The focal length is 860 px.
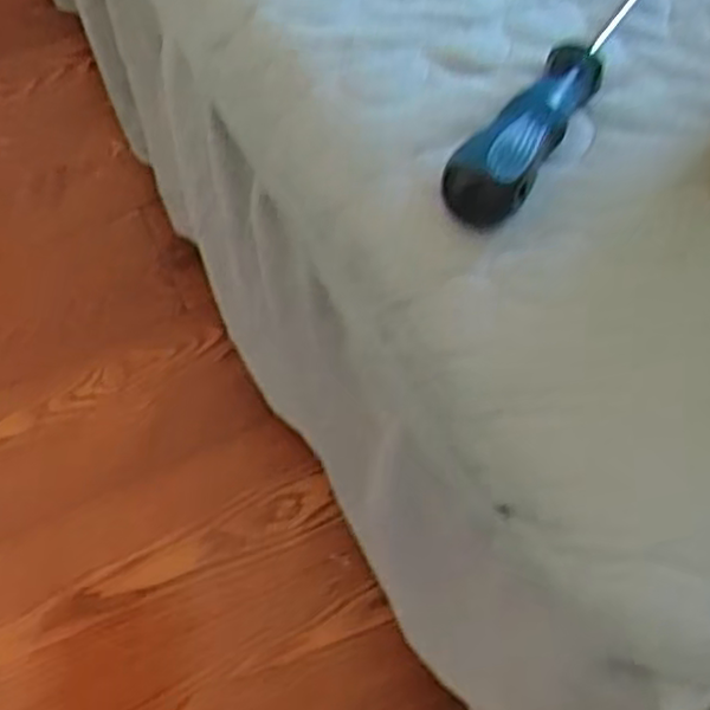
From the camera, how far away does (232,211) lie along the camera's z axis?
567 mm

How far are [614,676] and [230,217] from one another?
0.386m

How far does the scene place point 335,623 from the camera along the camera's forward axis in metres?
0.725

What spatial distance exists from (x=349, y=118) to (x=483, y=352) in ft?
0.450

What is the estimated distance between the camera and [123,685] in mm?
707

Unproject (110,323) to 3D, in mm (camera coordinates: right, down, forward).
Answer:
(-249, -32, 874)

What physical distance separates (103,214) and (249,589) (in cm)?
44.4

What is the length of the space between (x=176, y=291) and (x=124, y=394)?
0.412 feet

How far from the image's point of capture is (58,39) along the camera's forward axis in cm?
101.1

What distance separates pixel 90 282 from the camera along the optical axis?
90.5cm

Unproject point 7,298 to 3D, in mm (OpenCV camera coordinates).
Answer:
(-370, -60, 911)

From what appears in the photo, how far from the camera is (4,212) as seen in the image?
993 millimetres

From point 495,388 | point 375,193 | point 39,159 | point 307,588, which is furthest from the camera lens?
point 39,159

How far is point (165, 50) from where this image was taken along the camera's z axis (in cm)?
55.8

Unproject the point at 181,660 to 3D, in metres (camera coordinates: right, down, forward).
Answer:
(-0.144, 0.254, 0.718)

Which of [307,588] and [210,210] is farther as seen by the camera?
[307,588]

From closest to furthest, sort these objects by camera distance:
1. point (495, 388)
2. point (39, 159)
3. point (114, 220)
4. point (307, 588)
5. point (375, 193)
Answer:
point (495, 388)
point (375, 193)
point (307, 588)
point (114, 220)
point (39, 159)

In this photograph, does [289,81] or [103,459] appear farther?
[103,459]

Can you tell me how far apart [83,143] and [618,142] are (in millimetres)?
770

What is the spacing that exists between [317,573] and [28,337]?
0.388 m

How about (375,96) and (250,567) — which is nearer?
(375,96)

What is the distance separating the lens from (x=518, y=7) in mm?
432

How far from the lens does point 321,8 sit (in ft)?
1.451
